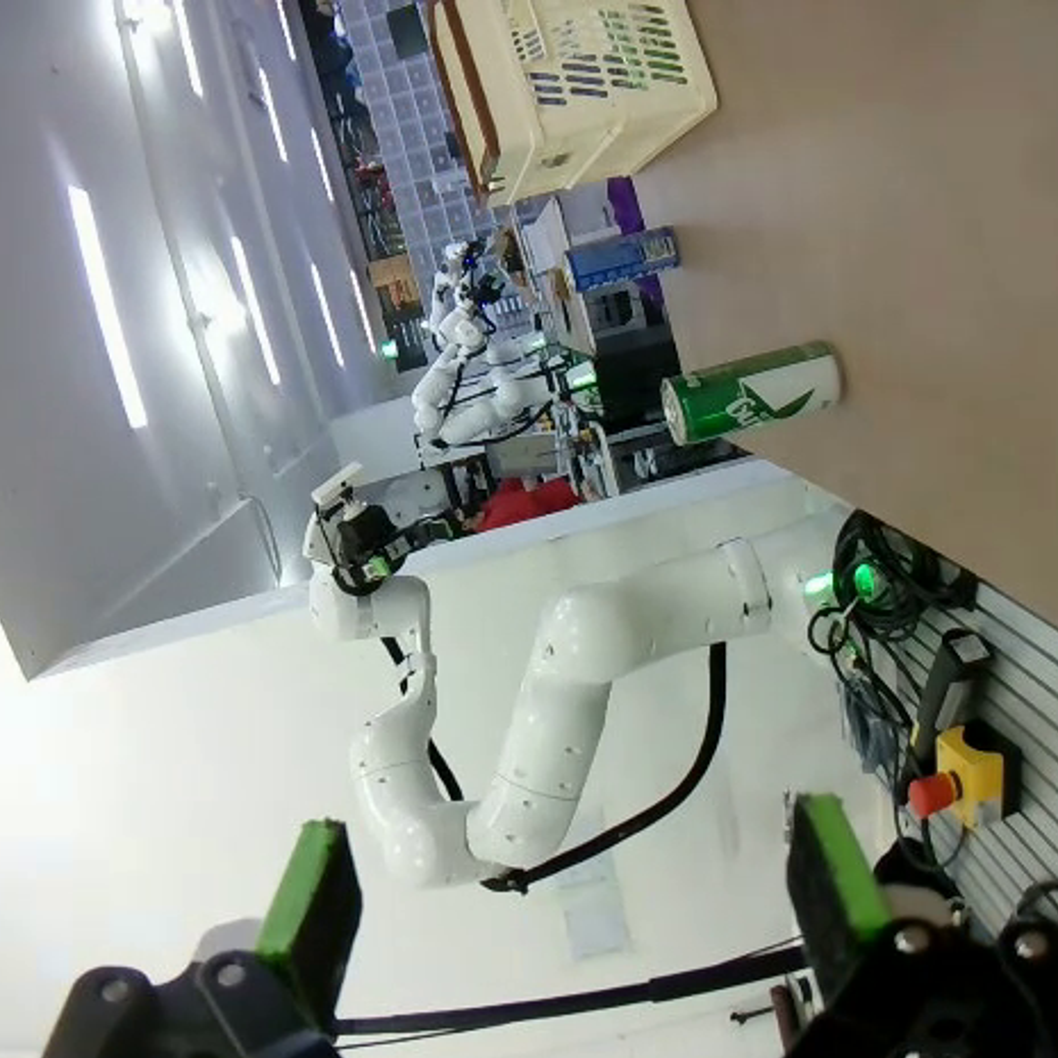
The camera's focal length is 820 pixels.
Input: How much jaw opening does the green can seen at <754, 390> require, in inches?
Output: about 1.9 in
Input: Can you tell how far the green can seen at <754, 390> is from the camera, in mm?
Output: about 572 mm
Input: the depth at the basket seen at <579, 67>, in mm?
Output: about 597 mm
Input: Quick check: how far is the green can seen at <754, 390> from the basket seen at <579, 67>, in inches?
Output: about 12.3 in
